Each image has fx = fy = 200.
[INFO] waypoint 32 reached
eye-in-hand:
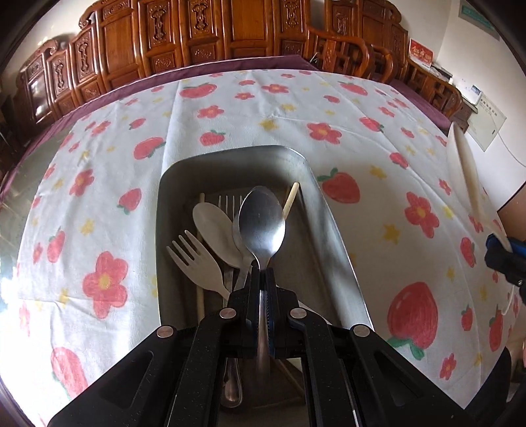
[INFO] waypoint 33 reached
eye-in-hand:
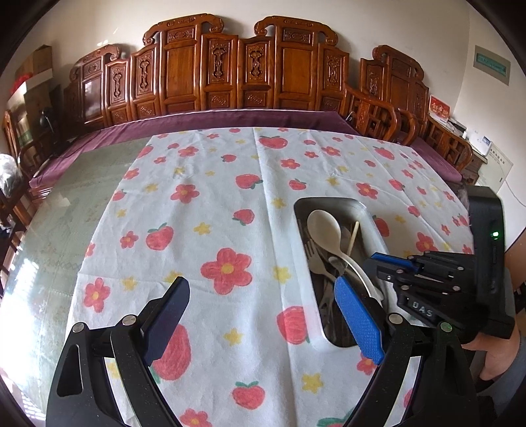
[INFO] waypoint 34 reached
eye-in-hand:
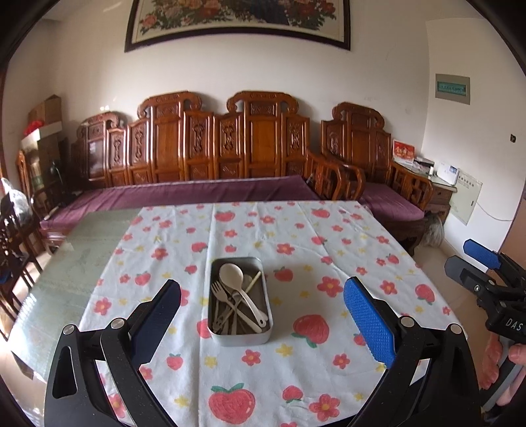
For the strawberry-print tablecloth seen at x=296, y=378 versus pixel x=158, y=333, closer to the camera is pixel x=158, y=333.
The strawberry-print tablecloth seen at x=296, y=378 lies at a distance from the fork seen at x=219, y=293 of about 25cm.
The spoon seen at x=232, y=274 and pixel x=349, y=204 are 68cm apart.
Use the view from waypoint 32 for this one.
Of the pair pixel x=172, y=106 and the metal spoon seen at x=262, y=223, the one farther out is pixel x=172, y=106.
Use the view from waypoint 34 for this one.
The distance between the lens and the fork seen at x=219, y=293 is 43cm.
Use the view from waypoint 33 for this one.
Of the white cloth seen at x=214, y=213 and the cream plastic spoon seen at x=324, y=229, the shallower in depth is the cream plastic spoon.
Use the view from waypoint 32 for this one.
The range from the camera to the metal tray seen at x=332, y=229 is 14cm.
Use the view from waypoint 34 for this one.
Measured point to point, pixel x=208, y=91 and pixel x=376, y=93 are 140cm apart.
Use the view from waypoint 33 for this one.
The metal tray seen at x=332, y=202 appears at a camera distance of 30cm.
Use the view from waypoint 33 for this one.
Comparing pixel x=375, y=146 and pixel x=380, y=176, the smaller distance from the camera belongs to pixel x=380, y=176.
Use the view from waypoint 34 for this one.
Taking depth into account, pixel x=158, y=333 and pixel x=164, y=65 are 172cm apart.
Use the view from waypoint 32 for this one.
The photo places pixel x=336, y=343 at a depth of 7cm.
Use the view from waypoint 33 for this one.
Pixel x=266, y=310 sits 23cm from the camera.
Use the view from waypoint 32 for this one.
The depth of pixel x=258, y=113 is 29cm.
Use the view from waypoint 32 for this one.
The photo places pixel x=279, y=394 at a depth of 12cm.
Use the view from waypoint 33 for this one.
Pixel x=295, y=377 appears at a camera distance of 18cm.
